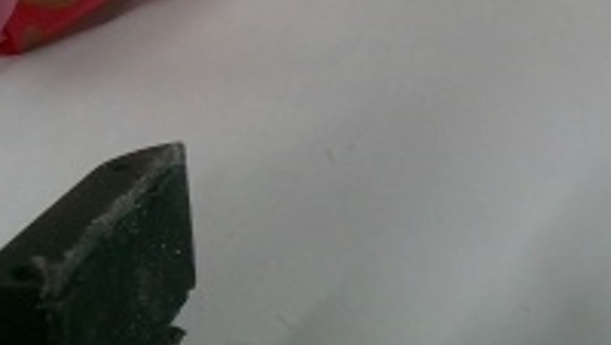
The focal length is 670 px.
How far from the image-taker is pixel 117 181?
8.7cm

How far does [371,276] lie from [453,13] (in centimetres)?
8.2

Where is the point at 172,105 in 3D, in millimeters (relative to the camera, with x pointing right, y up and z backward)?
(-31, 16, -165)

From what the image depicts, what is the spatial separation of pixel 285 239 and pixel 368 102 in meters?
0.04

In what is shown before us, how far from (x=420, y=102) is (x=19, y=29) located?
0.09m

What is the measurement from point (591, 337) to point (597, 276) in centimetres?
1.4

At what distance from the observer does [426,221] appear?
146 mm

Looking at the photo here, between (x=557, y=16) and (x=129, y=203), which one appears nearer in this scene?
(x=129, y=203)

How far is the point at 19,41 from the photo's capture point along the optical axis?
0.16 meters

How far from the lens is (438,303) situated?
0.14 m

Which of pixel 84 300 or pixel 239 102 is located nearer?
pixel 84 300

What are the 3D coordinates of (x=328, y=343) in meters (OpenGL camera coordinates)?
(0.005, -0.034, -0.134)

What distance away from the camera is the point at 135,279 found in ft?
0.27

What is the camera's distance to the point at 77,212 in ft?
0.26

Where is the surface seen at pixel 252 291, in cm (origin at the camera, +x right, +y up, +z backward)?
(-1.0, -2.4, -14.0)

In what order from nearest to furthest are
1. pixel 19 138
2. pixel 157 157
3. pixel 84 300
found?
pixel 84 300 < pixel 157 157 < pixel 19 138

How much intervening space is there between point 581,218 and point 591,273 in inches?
0.53

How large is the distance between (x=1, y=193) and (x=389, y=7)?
4.15 inches

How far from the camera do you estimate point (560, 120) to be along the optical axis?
6.27 inches

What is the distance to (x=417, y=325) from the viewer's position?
13.4 cm

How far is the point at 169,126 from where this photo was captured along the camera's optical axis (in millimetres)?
162

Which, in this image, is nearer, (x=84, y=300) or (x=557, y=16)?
(x=84, y=300)

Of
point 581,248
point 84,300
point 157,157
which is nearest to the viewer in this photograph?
point 84,300
